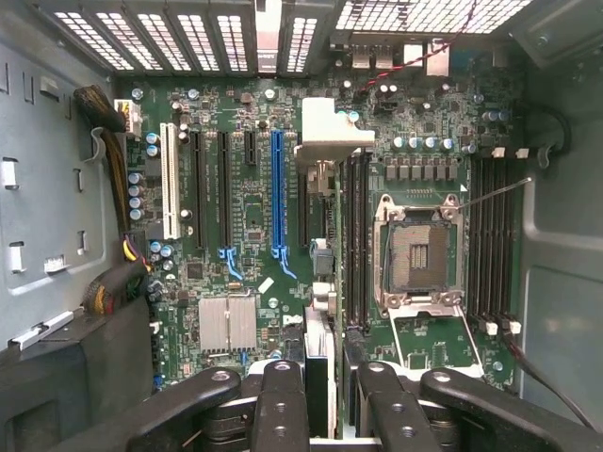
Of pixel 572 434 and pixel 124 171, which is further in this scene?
pixel 124 171

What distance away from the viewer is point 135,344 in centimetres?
24.2

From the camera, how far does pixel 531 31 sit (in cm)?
23.8

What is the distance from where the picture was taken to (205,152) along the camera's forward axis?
286 mm

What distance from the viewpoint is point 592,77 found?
245 mm

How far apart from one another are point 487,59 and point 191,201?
255 mm

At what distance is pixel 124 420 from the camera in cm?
8.2

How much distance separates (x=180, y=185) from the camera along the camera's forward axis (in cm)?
28.6

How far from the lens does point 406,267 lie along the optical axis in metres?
0.306

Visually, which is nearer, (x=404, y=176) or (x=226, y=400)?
(x=226, y=400)

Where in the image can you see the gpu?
[321, 321]

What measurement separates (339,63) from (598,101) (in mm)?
177

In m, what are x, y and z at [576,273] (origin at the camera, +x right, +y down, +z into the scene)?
(0.198, 0.031, 0.263)

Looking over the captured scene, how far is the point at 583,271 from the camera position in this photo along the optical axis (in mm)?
257

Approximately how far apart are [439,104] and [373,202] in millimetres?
97

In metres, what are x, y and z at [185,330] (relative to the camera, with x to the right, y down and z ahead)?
(-0.093, 0.081, 0.297)

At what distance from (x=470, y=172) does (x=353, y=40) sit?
14.2 cm

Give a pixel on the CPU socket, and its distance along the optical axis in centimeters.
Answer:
(418,253), 30.6 centimeters

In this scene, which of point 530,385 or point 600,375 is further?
point 530,385
